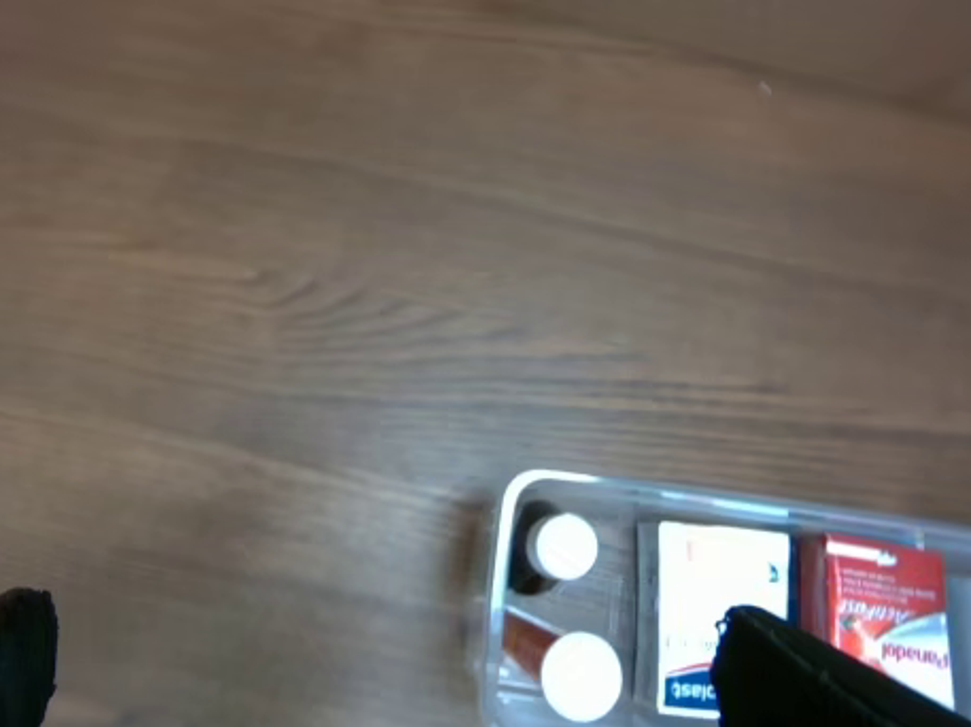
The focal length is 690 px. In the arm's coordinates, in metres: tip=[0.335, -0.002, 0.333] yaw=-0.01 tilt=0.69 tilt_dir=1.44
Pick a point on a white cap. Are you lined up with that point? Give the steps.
White cap: pixel (581, 668)
Spot straight below the gripper: (321, 565)
Error right in the picture ≈ 0.106 m
Error up in the picture ≈ -0.037 m
Picture right, in the arm's axes = (cos(yaw), sin(yaw)) = (cos(-0.01), sin(-0.01)) = (1.000, -0.010)
Picture up, in the arm's axes = (-sin(yaw), cos(yaw)) = (0.010, 1.000)
Move = error right × picture right + error up × picture up = 0.106 × (1.000, -0.010) + (-0.037) × (0.010, 1.000) = (0.106, -0.038) m
Target = tip + move = (0.335, -0.002) + (0.106, -0.038) = (0.441, -0.040) m
Length of the move = √(0.106² + (-0.038)²) = 0.113 m
Lined up (within 0.02 m)? 0.113 ≥ 0.02, so no
